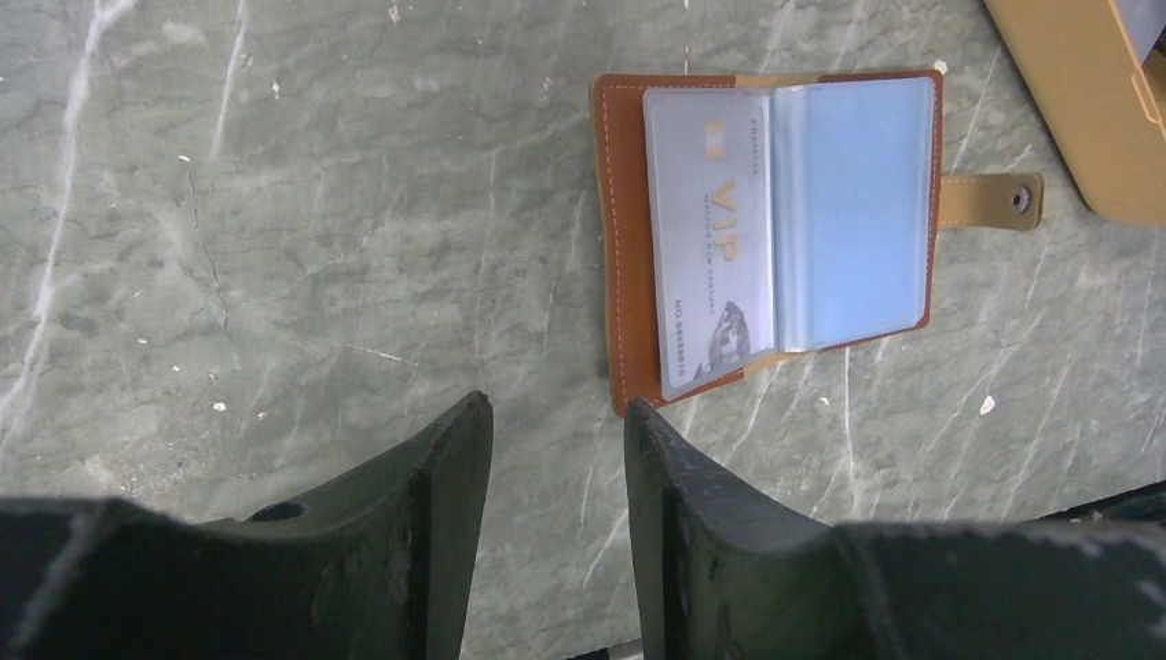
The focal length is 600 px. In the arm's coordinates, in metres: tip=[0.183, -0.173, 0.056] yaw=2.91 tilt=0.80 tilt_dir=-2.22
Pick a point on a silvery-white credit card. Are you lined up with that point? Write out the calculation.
Silvery-white credit card: at (706, 124)
Spot straight below the gripper: (503, 361)
Error right in the image ≈ 0.058 m
Error up in the image ≈ 0.075 m
Image right, in the arm's axes = (cos(yaw), sin(yaw)) = (cos(2.91), sin(2.91)) = (-0.973, 0.230)
Image up, in the arm's axes = (-sin(yaw), cos(yaw)) = (-0.230, -0.973)
Move = error right × image right + error up × image up = 0.058 × (-0.973, 0.230) + 0.075 × (-0.230, -0.973) = (-0.074, -0.060) m
Target = tip + move = (0.183, -0.173) + (-0.074, -0.060) = (0.109, -0.233) m
Distance to move = √((-0.074)² + (-0.060)²) = 0.095 m
Lined up (within 0.02 m)? 0.095 ≥ 0.02, so no
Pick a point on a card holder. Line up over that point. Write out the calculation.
Card holder: at (993, 200)
Spot straight below the gripper: (503, 361)
Error right in the image ≈ 0.187 m
Error up in the image ≈ 0.056 m
Image right, in the arm's axes = (cos(yaw), sin(yaw)) = (cos(2.91), sin(2.91)) = (-0.973, 0.230)
Image up, in the arm's axes = (-sin(yaw), cos(yaw)) = (-0.230, -0.973)
Move = error right × image right + error up × image up = 0.187 × (-0.973, 0.230) + 0.056 × (-0.230, -0.973) = (-0.195, -0.011) m
Target = tip + move = (0.183, -0.173) + (-0.195, -0.011) = (-0.012, -0.184) m
Distance to move = √((-0.195)² + (-0.011)²) = 0.195 m
Lined up before moving (within 0.02 m)? 0.195 ≥ 0.02, so no
